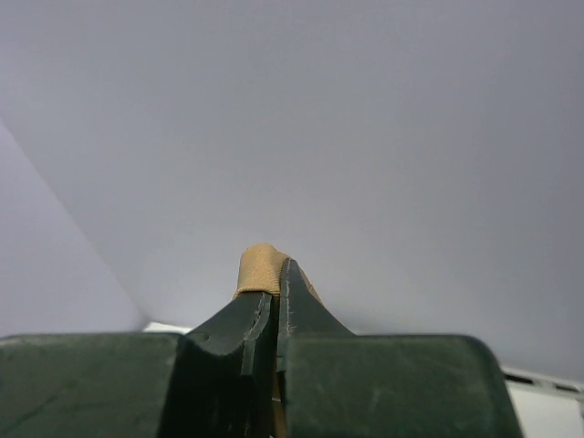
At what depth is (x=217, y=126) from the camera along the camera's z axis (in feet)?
2.13

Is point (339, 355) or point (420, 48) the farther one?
point (420, 48)

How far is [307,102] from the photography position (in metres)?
0.57

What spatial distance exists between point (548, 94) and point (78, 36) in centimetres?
75.0

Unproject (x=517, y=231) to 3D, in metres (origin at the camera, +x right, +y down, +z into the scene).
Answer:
(0.359, 0.016, 0.568)

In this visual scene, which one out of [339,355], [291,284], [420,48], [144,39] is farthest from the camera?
[144,39]

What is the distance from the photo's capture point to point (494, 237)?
590 mm

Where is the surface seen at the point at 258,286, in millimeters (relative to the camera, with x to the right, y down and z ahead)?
(-10, 20, 109)

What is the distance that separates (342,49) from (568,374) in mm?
744

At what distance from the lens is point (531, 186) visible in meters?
0.52

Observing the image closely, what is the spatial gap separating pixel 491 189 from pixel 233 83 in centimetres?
44.1

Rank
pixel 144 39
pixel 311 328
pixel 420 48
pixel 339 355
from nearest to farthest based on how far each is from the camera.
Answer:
pixel 339 355 → pixel 311 328 → pixel 420 48 → pixel 144 39

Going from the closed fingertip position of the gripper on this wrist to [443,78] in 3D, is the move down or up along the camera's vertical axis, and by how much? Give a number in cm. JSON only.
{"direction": "up", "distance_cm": 21.1}

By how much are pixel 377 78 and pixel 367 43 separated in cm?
5.0

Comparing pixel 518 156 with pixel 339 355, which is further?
pixel 518 156

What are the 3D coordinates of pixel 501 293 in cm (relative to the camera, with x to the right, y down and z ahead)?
(37.9, 13.1, 64.6)

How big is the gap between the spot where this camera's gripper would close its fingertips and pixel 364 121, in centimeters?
45.5

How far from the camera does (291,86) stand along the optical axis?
0.56 m

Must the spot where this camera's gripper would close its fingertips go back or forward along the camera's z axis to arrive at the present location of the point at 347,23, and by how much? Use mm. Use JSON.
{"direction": "forward", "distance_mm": 333}

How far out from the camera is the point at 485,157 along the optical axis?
0.52 m

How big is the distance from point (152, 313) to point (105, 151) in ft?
1.81

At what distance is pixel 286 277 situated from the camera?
0.392 ft

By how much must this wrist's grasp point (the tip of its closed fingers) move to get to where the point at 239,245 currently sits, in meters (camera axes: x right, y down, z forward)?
(-0.116, 0.035, 0.667)

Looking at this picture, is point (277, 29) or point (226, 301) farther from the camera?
point (226, 301)

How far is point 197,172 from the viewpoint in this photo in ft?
2.38

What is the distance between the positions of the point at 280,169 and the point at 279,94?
0.14 m

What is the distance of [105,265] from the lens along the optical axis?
104.8 centimetres
